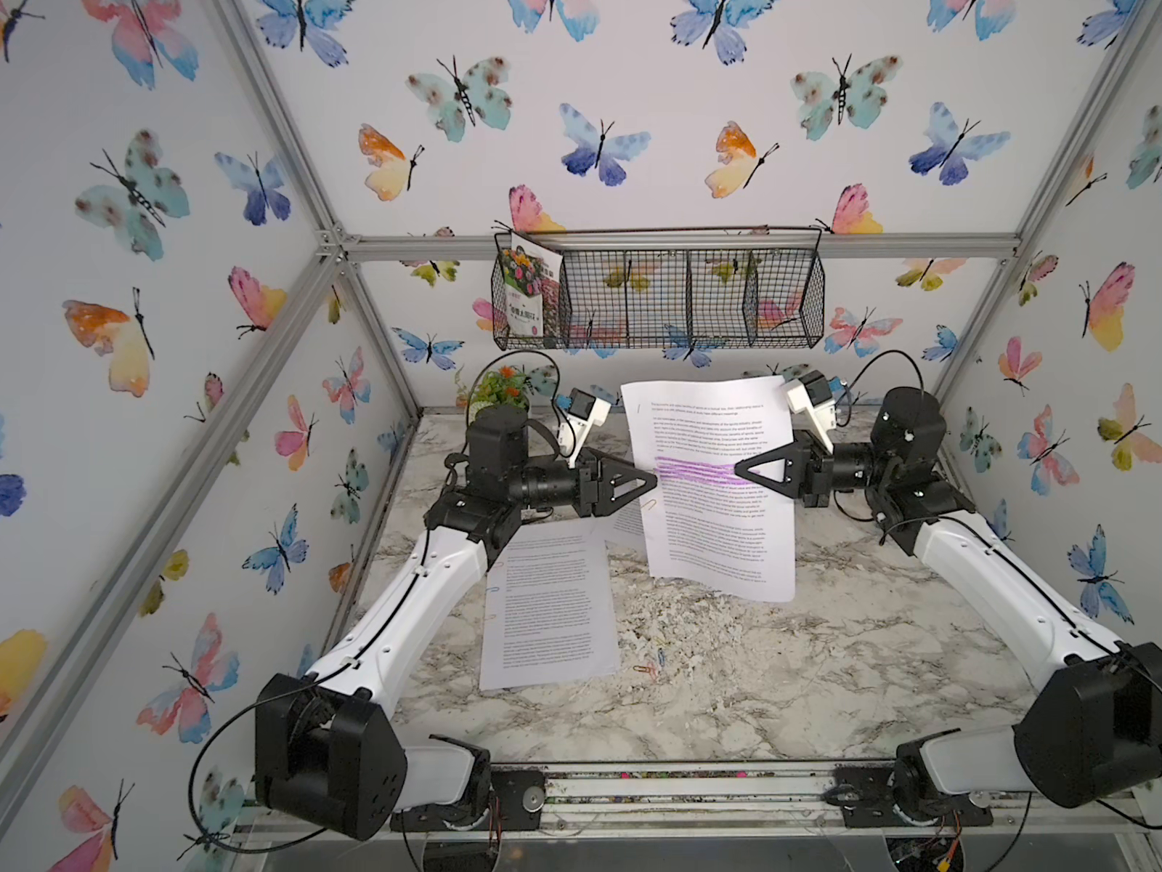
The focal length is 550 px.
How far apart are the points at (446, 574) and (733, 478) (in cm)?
34.4
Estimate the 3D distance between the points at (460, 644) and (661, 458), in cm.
48.5
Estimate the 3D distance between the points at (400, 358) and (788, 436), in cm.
87.5
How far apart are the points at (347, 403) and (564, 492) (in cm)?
62.9
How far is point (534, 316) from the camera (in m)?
0.934
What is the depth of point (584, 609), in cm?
93.4
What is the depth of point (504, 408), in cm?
62.0
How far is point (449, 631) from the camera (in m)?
0.913
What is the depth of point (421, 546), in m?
0.534
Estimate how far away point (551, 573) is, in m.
0.976
